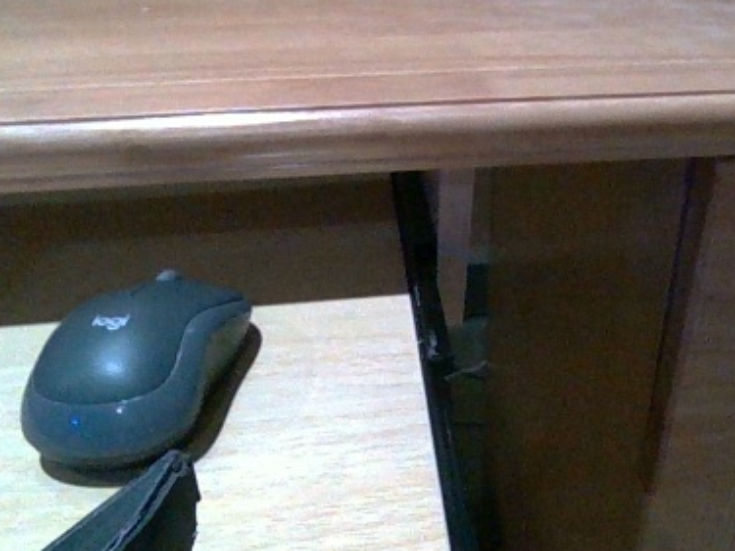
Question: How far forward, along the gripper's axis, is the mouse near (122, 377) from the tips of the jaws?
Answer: 108 mm

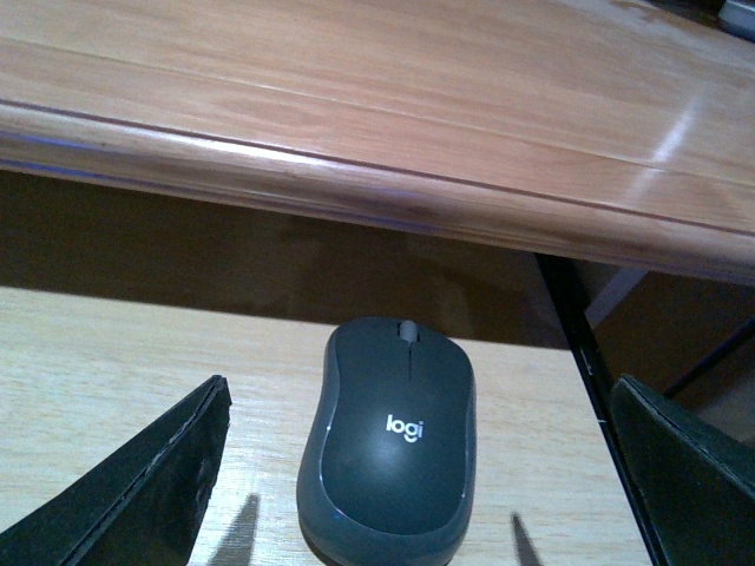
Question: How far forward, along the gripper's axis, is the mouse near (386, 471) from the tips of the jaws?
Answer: 14 mm

